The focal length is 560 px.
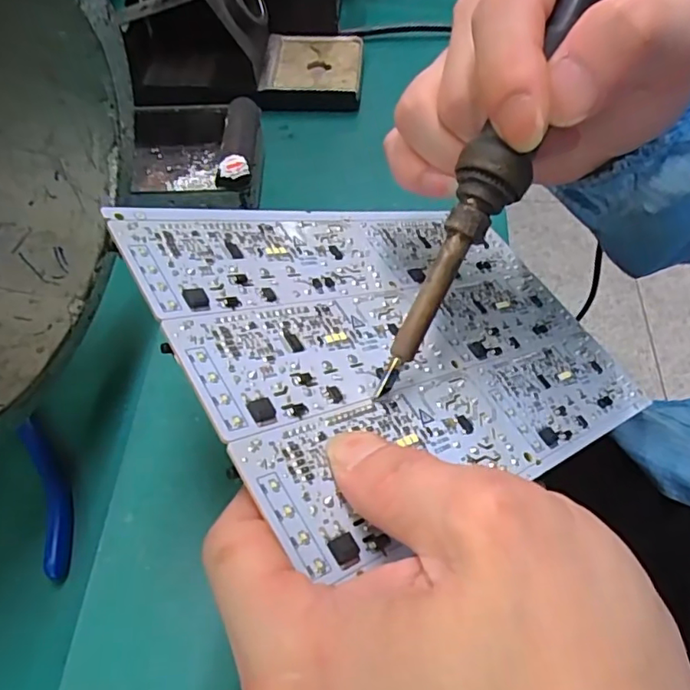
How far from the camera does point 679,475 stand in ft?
1.199

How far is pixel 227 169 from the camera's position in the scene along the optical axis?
300 millimetres

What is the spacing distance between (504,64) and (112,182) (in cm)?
17.9

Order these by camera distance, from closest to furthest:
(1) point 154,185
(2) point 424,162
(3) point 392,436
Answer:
(3) point 392,436 < (2) point 424,162 < (1) point 154,185

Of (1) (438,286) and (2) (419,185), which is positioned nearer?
(1) (438,286)

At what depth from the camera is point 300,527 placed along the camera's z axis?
0.135 meters

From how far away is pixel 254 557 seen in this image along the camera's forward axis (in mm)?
121

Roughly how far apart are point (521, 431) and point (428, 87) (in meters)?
0.126

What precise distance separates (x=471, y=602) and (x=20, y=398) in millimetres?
201

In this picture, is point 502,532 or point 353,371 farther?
point 353,371

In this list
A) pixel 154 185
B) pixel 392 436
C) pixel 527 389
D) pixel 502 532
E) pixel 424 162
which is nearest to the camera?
pixel 502 532

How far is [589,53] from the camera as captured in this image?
151 millimetres

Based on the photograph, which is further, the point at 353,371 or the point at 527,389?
the point at 527,389

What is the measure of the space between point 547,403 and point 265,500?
13.4 cm

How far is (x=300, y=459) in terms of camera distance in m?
0.149

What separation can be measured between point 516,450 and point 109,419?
7.27 inches

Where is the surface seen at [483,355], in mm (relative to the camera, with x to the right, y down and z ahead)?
(55, 4, 225)

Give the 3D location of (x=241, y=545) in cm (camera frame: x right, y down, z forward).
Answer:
(-2.3, 4.5, 12.6)

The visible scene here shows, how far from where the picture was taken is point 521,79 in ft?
0.497

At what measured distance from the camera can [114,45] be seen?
0.214m

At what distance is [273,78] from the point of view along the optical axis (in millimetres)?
385

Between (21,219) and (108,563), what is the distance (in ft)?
0.497

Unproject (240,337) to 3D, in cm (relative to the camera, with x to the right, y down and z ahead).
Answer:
(-3.2, -0.2, 16.9)
